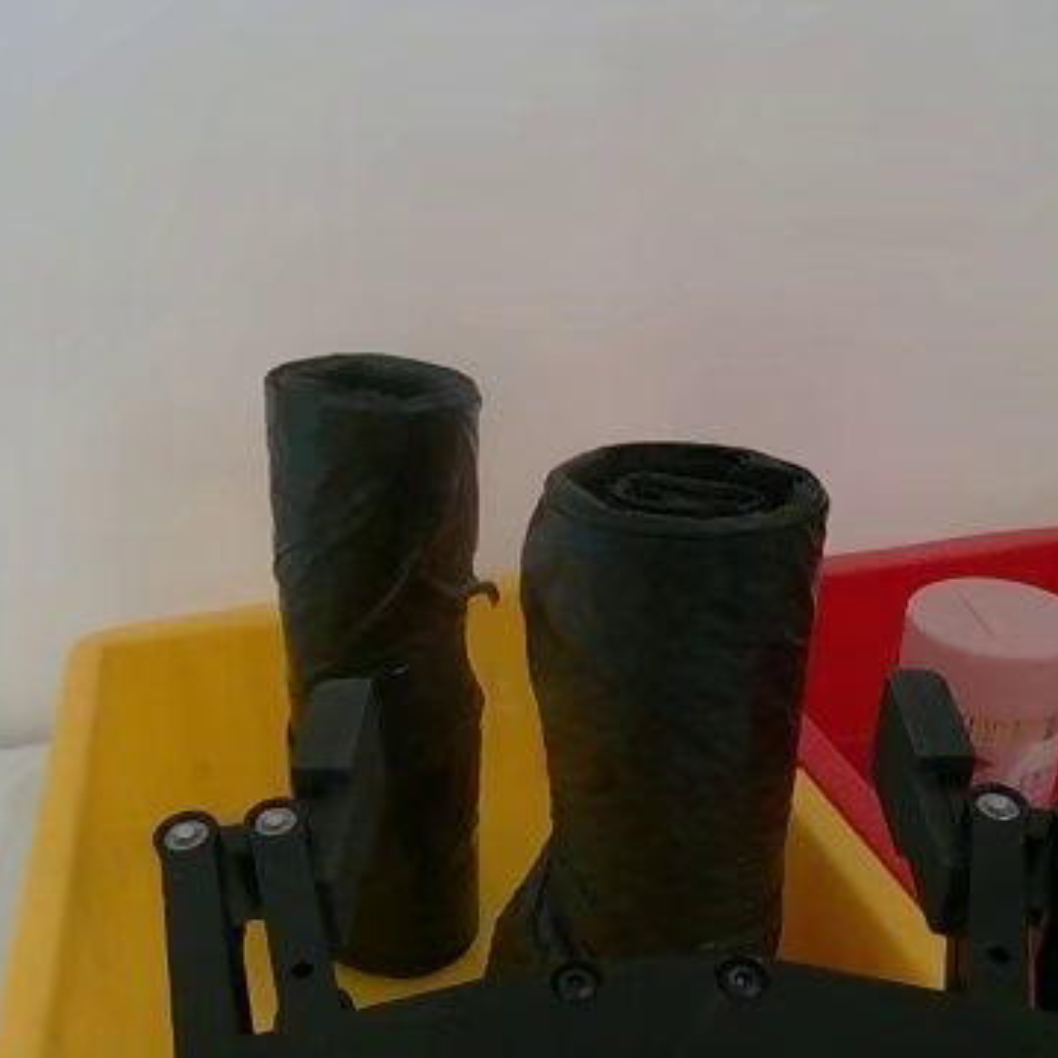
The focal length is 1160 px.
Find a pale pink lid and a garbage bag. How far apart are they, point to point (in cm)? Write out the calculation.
Pale pink lid: at (1003, 642), depth: about 33.8 cm
Garbage bag: at (371, 433), depth: about 26.0 cm
Gap in the image plane: about 17.7 cm
Depth gap = 33.8 - 26.0 = 7.8 cm
Straight-line distance = sqrt(gap in the image plane^2 + depth gap^2) = sqrt(17.7^2 + 7.8^2) = 19.3 cm
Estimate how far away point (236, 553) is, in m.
0.406
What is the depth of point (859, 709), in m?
0.438
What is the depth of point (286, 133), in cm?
36.6
